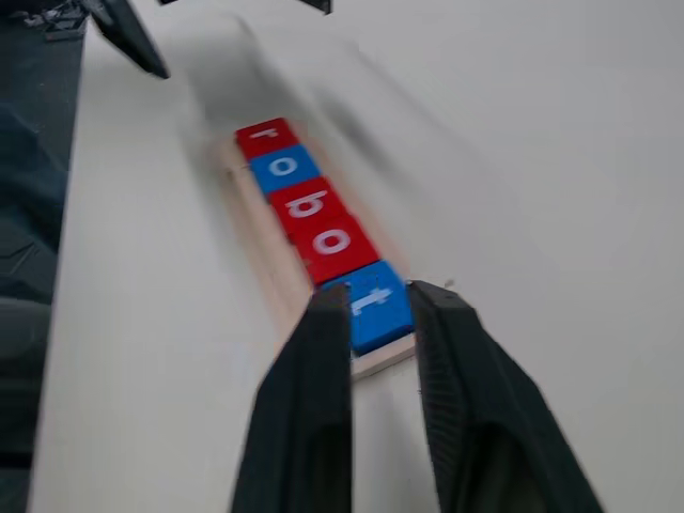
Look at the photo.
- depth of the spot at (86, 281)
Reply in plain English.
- 19.5cm, roughly.
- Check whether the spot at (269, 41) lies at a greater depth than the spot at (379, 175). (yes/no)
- Yes
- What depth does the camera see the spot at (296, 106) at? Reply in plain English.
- About 27.2cm from the camera.
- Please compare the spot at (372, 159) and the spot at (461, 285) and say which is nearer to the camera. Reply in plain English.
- The spot at (461, 285) is closer.
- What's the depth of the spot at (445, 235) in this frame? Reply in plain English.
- The depth is 19.7cm.
